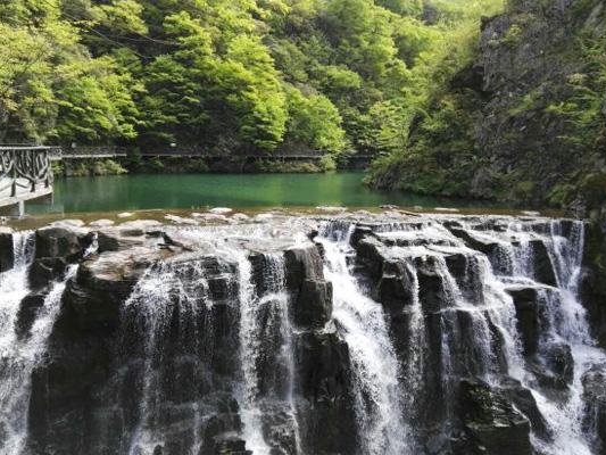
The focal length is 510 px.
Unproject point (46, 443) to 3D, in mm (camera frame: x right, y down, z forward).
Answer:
(-4665, 3911, 9219)

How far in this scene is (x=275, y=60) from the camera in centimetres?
5470

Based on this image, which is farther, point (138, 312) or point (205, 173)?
point (205, 173)

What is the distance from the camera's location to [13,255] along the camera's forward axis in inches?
453

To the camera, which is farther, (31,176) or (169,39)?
(169,39)

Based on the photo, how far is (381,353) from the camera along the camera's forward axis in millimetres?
10994

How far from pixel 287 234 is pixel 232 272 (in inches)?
117

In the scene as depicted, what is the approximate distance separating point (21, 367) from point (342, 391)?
630cm

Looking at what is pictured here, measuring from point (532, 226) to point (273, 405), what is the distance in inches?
362

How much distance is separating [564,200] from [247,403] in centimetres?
1317

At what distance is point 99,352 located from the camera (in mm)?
10068

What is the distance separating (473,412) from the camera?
10020mm

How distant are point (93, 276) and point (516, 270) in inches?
404

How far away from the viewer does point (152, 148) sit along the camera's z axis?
43481 mm

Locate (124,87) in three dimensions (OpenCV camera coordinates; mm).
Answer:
(-14128, -11115, 40173)

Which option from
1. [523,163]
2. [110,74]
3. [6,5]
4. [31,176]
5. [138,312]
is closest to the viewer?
[138,312]

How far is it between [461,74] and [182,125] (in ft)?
84.9

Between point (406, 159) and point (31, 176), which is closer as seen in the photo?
point (31, 176)

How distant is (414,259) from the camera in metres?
12.0

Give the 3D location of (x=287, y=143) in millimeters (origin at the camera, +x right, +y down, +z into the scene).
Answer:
(-1535, -8068, 48943)

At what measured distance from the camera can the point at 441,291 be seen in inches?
459

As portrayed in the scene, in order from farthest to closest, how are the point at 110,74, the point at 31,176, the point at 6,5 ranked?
the point at 110,74 → the point at 6,5 → the point at 31,176

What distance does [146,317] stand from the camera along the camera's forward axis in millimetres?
10112
